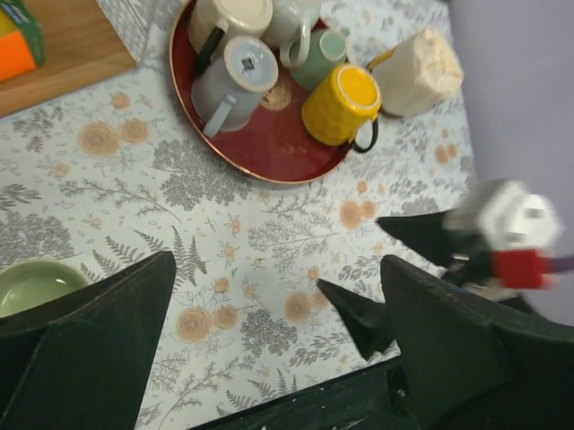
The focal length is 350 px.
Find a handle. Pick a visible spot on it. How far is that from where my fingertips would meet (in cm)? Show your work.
Where the fingertips would meet: pixel (276, 260), depth ~ 14.9 cm
Handle: pixel (213, 124), depth ~ 41.5 cm
Forward = object depth - fingertip depth = 41.5 - 14.9 = 26.6 cm
Right of the fingertips ~ -7.7 cm
Down from the fingertips ~ -12.8 cm
Distance = sqrt(forward**2 + right**2 + down**2) = sqrt(26.6**2 + (-7.7)**2 + (-12.8)**2) = 30.5 cm
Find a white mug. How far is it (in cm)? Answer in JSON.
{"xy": [296, 17], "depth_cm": 45.9}
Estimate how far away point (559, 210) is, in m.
0.662
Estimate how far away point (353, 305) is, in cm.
27.3
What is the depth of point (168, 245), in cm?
41.5
